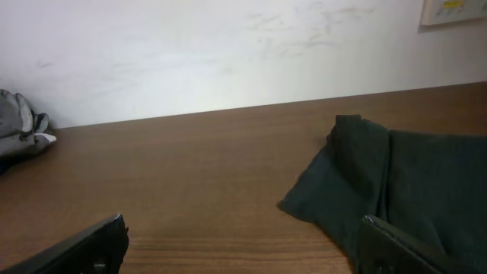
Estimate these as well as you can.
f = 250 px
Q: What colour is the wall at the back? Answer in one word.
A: White
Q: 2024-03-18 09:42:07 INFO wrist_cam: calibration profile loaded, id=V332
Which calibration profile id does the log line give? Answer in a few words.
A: Profile id V332
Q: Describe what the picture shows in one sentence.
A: A dark green cloth lies draped on a brown wooden surface in front of a pale wall, with two dark gripper fingers at the bottom of the view and a dark grey item at the left edge.
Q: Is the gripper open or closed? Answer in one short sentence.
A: The gripper is open.
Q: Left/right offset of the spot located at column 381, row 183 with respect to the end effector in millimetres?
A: 177 right
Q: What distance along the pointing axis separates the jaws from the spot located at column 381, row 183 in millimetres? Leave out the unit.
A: 188
